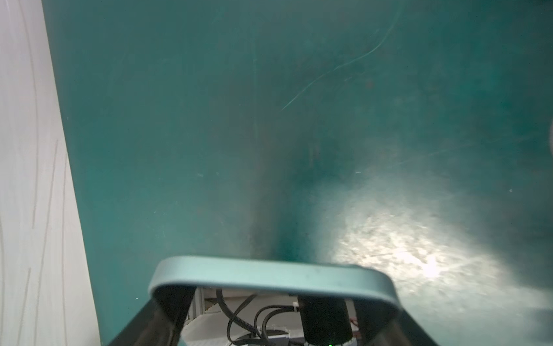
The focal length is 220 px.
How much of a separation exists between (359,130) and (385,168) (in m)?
0.033

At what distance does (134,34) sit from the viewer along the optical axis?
0.648 ft

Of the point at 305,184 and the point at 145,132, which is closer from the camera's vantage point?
the point at 305,184

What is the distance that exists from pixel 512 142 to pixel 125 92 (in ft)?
1.032

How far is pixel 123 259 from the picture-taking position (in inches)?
9.55

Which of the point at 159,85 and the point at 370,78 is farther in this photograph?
the point at 159,85

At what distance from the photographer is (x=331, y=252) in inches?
7.37

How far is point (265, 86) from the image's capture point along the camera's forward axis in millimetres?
177

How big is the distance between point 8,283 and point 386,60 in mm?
404

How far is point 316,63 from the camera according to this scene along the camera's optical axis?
0.166 m

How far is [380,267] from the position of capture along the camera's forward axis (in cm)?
18.0

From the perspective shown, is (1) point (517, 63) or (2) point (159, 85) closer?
(1) point (517, 63)

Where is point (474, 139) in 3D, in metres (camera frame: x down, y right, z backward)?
(-0.022, 0.132, -0.152)

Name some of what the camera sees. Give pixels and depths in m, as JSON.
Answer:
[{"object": "mat", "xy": [194, 106], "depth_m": 0.194}, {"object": "phone", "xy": [263, 273], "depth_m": 0.059}]

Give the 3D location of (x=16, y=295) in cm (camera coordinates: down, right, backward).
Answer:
(12.0, -27.4, -22.7)

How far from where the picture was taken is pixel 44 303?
0.250 meters

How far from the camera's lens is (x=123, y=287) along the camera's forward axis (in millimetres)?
248

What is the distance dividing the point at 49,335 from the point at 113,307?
8.2 cm
